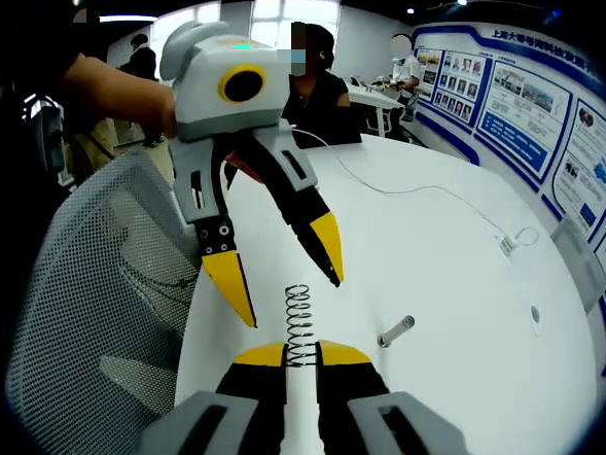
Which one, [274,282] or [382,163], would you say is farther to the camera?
[382,163]

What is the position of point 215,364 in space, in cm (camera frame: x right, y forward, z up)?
(-8.6, 16.8, -13.3)

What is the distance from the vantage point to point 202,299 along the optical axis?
8.65 inches

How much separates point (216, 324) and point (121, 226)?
15.5 cm

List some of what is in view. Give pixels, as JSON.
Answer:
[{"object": "spring", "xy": [297, 317]}]

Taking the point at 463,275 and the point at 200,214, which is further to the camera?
the point at 463,275

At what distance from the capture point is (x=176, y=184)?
4.61 inches

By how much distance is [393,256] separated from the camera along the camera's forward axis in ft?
0.966

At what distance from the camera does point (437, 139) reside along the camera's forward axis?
2786mm

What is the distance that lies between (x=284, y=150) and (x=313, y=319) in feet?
0.559

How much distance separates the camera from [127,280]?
7.29 inches

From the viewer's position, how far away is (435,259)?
297mm

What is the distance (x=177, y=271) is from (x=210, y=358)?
138mm

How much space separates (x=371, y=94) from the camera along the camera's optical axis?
1.973m

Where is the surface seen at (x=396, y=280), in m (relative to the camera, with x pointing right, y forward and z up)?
(0.125, 0.263, -0.069)

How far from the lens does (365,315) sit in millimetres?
225

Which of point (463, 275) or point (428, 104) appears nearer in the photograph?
point (463, 275)

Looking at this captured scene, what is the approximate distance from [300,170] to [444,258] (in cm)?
29.3
